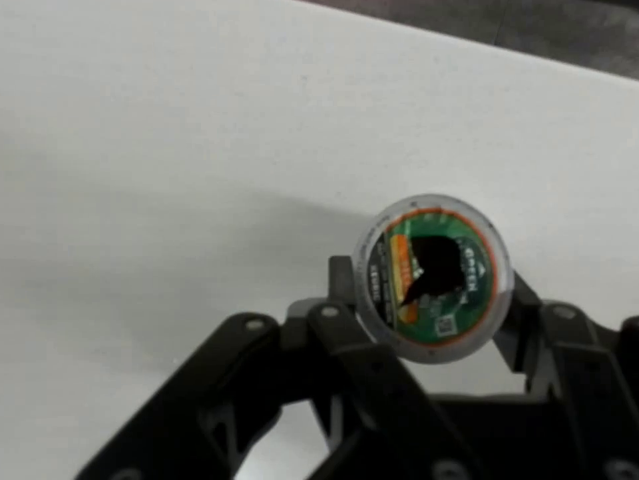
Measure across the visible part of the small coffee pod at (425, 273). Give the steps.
Actual size: about 4.8 cm
Edges: (367, 232), (499, 326)
Size in pixels = sqrt((499 - 367)^2 + (326 - 232)^2) = 162 px
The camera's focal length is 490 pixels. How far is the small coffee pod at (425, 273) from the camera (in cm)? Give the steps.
Distance = focal length * actual size / size in pixels = 490 * 4.8 / 162 = 14.5 cm
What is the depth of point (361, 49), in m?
0.186
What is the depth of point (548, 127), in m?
0.179
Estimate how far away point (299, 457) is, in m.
0.236
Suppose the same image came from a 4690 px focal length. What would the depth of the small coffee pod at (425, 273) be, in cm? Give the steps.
Distance = focal length * actual size / size in pixels = 4690 * 4.8 / 162 = 139.0 cm
